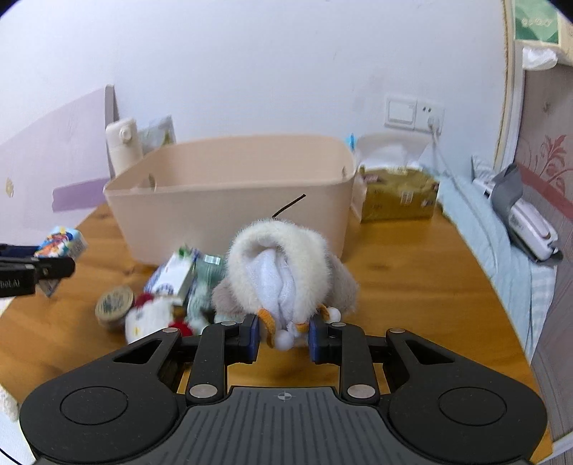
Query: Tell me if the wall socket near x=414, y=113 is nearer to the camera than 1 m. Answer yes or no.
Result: Yes
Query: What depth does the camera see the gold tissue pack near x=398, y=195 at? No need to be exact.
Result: 0.35 m
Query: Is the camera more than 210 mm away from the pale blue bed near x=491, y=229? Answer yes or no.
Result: Yes
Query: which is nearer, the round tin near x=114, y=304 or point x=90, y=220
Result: The round tin near x=114, y=304
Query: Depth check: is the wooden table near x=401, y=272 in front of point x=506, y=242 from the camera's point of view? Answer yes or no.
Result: Yes
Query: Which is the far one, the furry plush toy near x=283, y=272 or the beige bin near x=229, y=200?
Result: The beige bin
